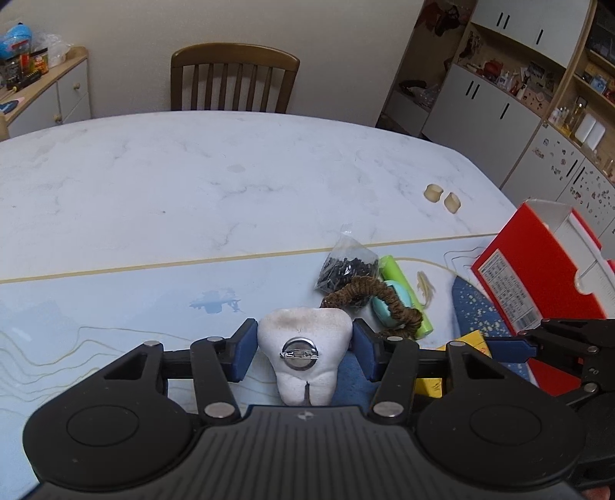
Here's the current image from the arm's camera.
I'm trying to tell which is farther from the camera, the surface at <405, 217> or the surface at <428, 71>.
The surface at <428, 71>.
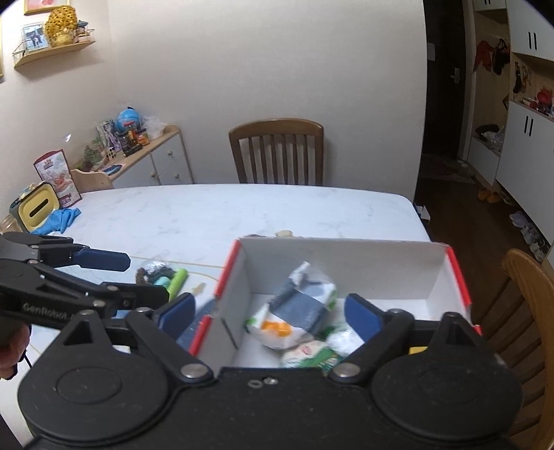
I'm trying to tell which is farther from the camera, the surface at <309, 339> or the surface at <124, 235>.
The surface at <124, 235>.
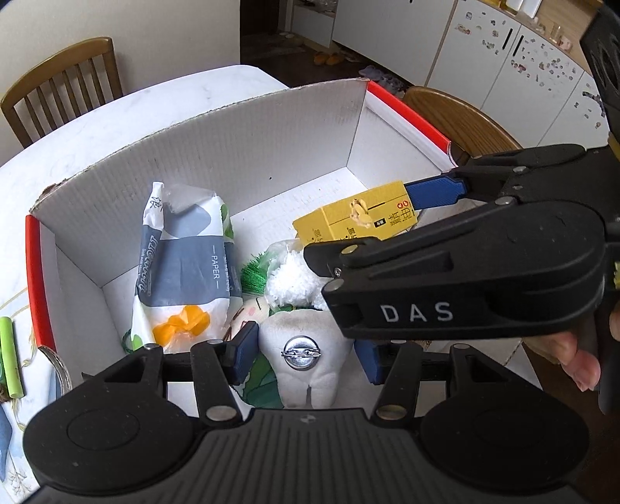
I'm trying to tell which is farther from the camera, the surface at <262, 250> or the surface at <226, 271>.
The surface at <262, 250>.
